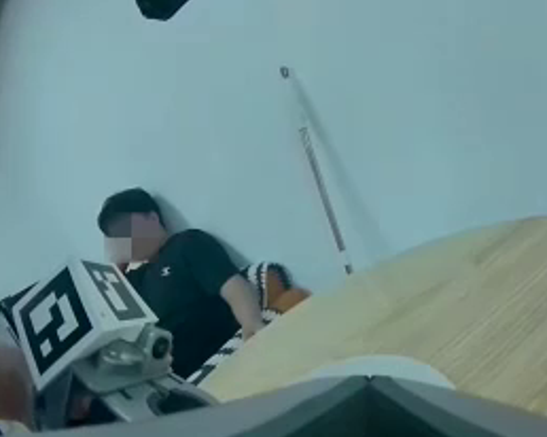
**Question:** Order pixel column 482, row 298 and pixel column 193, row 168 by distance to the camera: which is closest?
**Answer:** pixel column 482, row 298

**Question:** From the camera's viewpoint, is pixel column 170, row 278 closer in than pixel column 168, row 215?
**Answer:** yep

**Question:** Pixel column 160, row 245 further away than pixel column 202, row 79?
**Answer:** yep

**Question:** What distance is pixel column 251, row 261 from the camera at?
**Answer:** 1181 mm

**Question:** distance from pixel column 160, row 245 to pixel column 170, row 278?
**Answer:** 211 mm

